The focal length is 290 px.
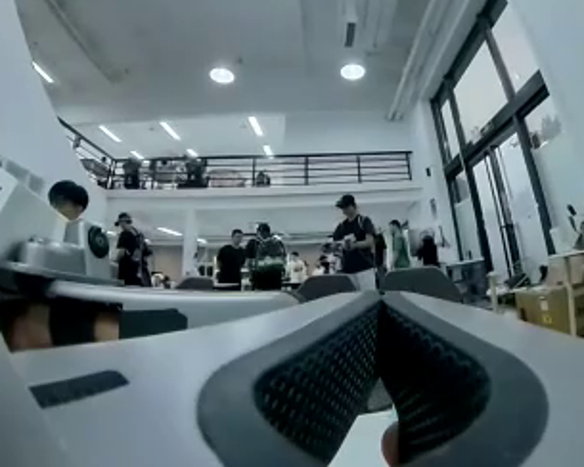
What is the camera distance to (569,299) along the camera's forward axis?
1.474 metres

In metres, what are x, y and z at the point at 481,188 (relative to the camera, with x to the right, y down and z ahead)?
(2.962, -0.598, 3.891)

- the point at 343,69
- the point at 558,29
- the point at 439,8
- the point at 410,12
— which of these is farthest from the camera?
the point at 343,69

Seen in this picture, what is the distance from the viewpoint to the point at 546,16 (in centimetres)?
150.5

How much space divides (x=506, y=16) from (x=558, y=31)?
1495mm

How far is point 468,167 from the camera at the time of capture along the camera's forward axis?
4130mm

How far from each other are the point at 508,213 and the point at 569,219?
2.081m

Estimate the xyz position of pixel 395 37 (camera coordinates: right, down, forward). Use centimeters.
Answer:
(180.1, -372.0, 441.5)

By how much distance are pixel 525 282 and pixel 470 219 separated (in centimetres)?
256.0

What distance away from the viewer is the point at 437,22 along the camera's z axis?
11.493 feet

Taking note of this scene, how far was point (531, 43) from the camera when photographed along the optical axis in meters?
1.839

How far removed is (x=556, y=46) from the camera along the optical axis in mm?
1522

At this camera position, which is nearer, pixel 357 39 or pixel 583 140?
pixel 583 140

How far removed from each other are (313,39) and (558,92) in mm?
4445

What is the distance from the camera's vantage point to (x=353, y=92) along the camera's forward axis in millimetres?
6051

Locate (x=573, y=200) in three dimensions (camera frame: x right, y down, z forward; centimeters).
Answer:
(275.5, -16.2, 200.8)

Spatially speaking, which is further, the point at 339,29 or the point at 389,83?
the point at 389,83

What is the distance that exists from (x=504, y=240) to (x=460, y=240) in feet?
4.701

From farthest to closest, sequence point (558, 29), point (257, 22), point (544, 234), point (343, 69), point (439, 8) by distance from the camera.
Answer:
point (343, 69)
point (257, 22)
point (439, 8)
point (544, 234)
point (558, 29)

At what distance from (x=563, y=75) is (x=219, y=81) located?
6384 mm

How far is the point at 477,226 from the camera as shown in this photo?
402.9 cm

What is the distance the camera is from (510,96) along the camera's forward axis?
2694mm
